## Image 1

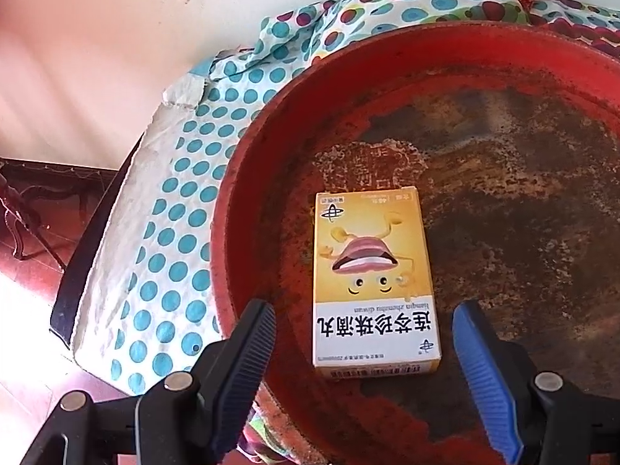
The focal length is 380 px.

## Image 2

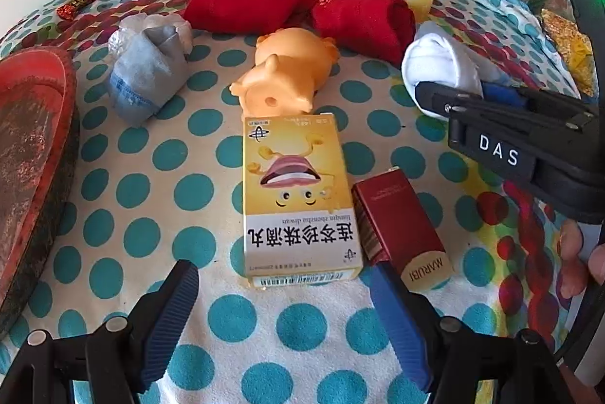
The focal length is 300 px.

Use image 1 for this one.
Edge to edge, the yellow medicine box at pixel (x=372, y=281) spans 4.9 cm.
